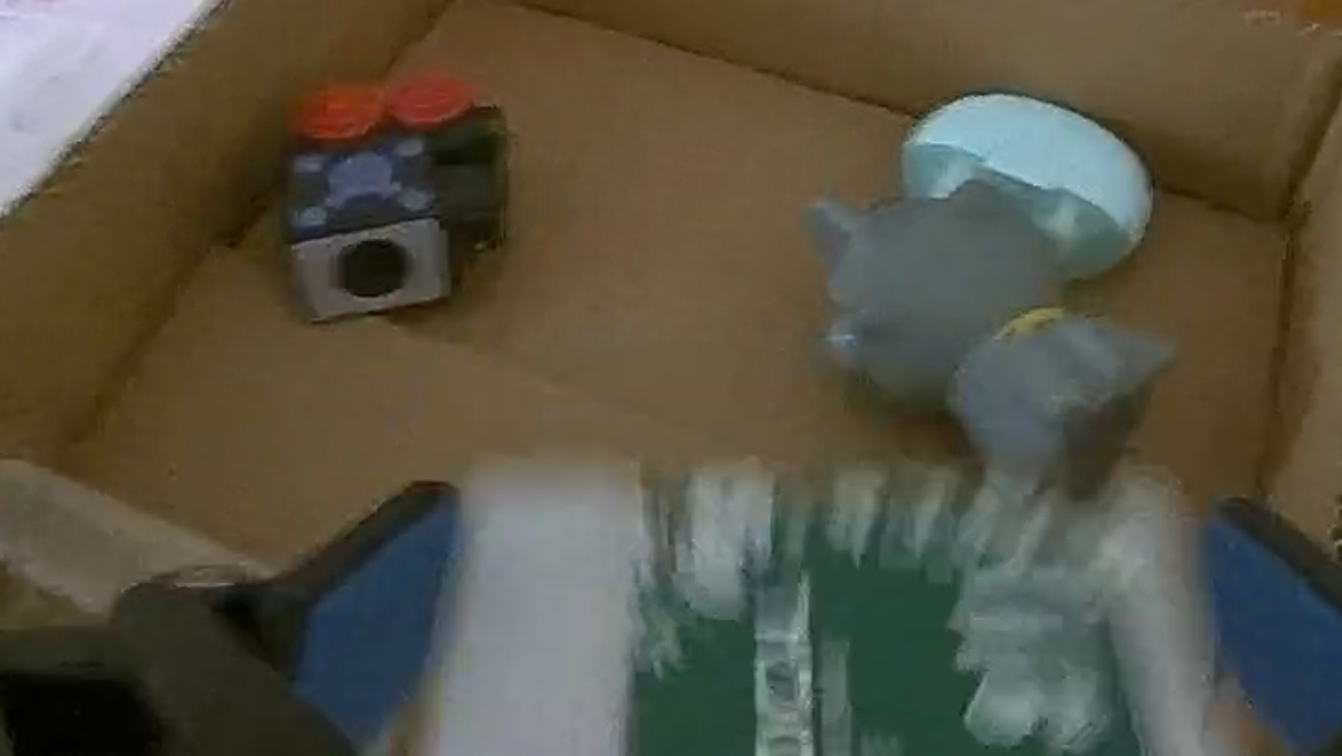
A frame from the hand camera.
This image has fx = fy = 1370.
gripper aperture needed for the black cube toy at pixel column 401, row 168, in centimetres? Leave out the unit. 5
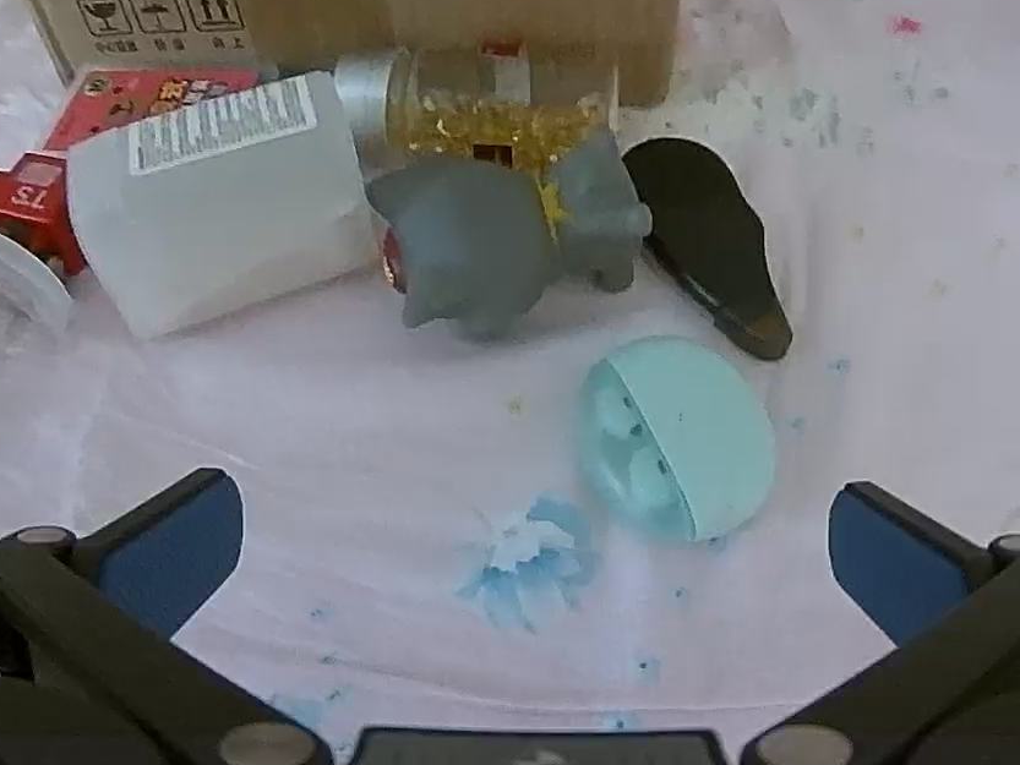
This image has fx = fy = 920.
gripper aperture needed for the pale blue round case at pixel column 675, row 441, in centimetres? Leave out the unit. 6
